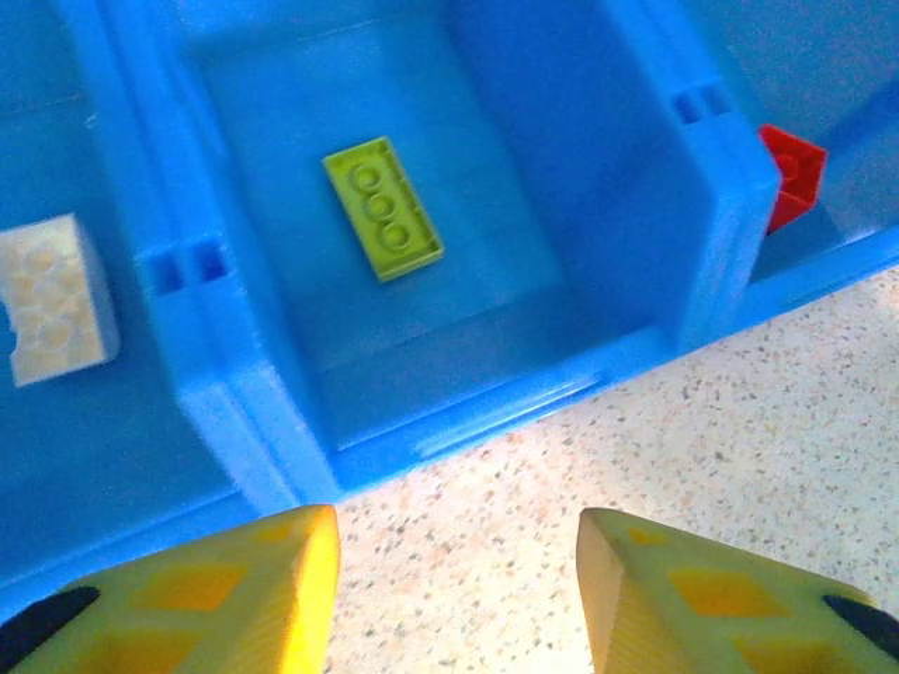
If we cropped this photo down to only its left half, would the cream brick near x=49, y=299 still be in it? Yes
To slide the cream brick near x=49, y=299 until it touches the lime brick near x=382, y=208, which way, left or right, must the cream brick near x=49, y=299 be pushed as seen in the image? Right
